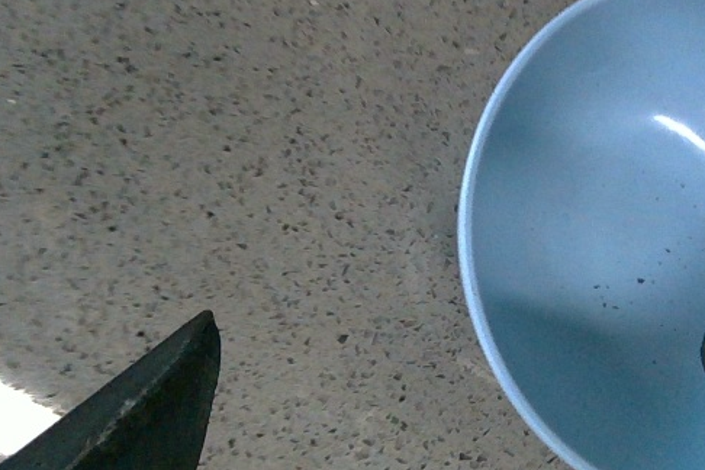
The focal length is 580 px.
**how far is the hand from the blue bowl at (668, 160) at the finger tips
Answer in mm.**
129

